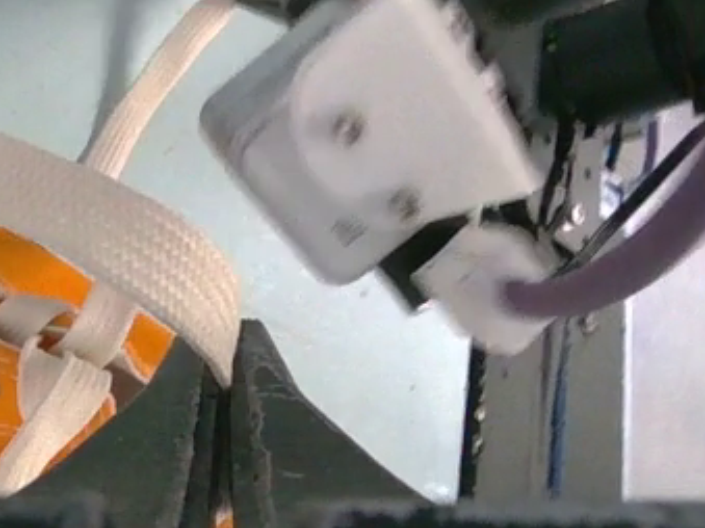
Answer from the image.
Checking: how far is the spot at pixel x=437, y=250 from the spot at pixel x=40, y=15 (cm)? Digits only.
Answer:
16.2
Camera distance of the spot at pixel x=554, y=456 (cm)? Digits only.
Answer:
43.6
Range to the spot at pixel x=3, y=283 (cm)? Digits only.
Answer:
19.8
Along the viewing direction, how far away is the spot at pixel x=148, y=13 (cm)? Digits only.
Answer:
30.2
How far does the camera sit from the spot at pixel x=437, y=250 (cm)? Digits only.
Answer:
18.1
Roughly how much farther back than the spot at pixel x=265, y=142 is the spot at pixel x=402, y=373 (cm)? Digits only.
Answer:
20.8
